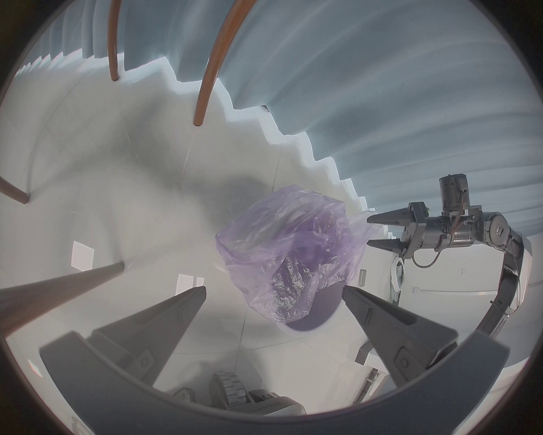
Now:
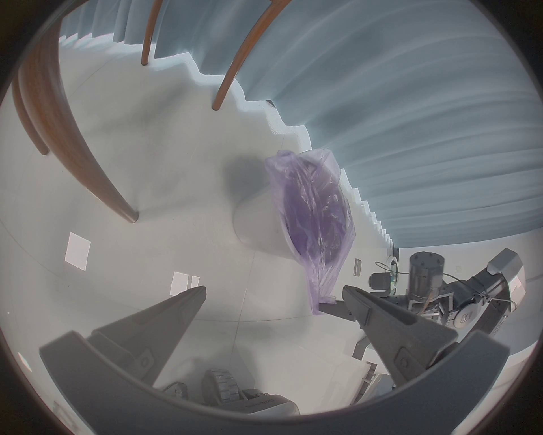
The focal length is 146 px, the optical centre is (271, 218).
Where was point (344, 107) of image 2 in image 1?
[352, 112]
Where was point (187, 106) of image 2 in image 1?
[164, 126]
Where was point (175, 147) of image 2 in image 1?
[153, 182]
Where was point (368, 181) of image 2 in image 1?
[376, 190]
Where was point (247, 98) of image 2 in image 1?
[235, 107]
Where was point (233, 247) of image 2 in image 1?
[227, 286]
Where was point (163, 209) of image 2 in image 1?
[148, 256]
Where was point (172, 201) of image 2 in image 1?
[157, 246]
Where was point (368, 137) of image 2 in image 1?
[379, 145]
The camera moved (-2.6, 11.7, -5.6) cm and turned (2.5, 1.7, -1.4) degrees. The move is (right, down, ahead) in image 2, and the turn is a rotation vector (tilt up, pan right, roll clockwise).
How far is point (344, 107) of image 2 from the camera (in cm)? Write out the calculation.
Match in image 1: (352, 112)
Lens distortion: too large to triangulate
Depth ≈ 47.7 cm
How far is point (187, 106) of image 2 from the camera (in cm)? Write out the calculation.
Match in image 1: (164, 126)
Lens distortion: too large to triangulate
Depth ≈ 36.9 cm
